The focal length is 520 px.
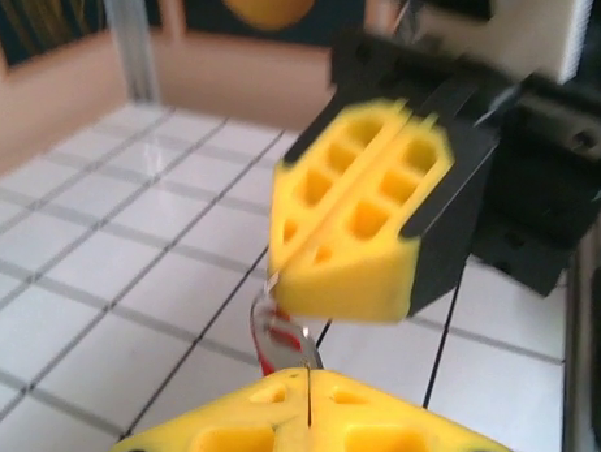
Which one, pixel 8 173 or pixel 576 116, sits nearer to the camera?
pixel 576 116

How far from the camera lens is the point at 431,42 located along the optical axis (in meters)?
0.172

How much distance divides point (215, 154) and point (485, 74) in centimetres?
60.2

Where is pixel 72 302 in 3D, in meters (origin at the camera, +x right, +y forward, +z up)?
(-0.222, 0.499, -0.074)

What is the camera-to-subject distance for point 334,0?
2.319 feet

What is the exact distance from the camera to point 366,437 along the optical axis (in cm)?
7.3

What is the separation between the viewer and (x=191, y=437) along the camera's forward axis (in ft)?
0.229

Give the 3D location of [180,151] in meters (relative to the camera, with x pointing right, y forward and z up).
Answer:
(-0.173, 0.736, 0.107)

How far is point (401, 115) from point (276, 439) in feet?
0.348

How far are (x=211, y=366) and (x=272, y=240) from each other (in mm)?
325

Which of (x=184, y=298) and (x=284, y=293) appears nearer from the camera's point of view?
(x=284, y=293)

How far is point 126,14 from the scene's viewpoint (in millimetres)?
836

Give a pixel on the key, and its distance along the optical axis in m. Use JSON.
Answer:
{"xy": [276, 338], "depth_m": 0.153}

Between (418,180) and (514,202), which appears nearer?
(418,180)

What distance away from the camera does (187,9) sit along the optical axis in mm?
810

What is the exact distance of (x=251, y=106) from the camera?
0.854 metres

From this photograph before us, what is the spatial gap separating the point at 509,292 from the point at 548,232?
14.36 inches

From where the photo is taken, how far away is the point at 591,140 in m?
0.148
